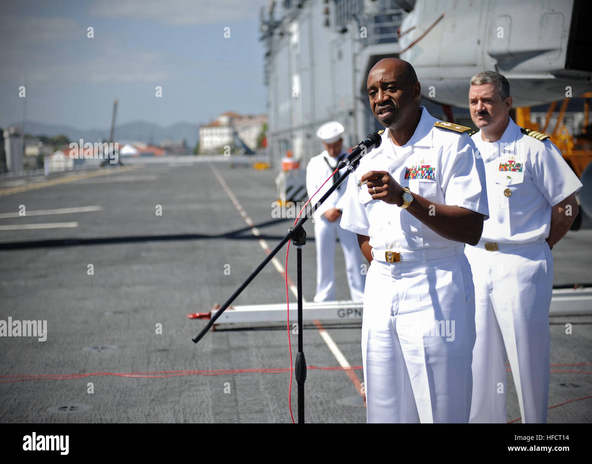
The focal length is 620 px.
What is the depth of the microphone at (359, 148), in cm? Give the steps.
Opposite edges: (339, 170), (382, 130)
Real size parallel to the image plane ≈ 26.1 cm
Apparent size = √((382 − 339)² + (170 − 130)²) = 59 px
Distance from the camera = focal length × real size ÷ apparent size = 620 × 26.1 ÷ 59 = 274.3 cm
